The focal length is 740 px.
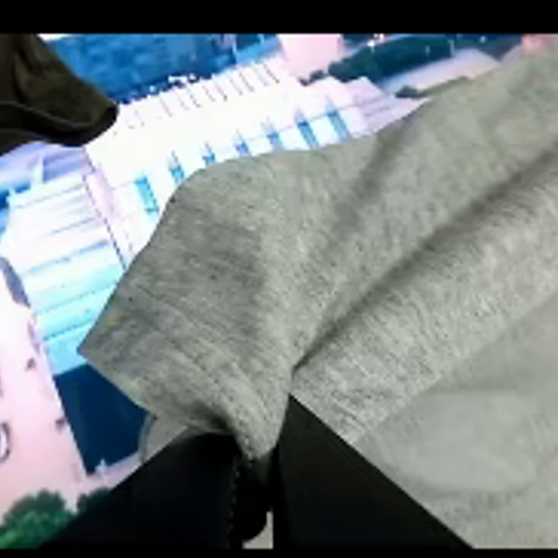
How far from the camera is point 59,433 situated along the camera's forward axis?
370 millimetres

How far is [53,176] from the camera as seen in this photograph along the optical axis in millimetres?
352

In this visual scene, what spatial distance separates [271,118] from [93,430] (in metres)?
0.185

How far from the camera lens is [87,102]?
318 millimetres

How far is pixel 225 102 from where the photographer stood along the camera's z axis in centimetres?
37.4

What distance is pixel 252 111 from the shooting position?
37.8 cm

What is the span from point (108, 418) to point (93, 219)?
0.103m

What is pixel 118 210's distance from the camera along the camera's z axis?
0.363 metres

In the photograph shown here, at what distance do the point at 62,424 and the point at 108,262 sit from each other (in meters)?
0.087

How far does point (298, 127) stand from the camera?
38.3 centimetres

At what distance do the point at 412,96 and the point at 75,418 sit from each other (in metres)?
0.241

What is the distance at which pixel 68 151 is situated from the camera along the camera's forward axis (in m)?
0.353

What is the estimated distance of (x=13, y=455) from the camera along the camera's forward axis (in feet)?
1.199

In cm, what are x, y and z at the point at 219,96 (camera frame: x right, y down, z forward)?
(-3.0, -9.2, 37.2)

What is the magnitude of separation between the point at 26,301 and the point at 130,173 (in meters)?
0.082

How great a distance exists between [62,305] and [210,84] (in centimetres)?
13.2

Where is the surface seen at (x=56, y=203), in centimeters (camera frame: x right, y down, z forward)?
(-10.8, -3.6, 35.5)

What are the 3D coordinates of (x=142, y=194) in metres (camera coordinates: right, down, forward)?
(-0.068, -0.042, 0.365)
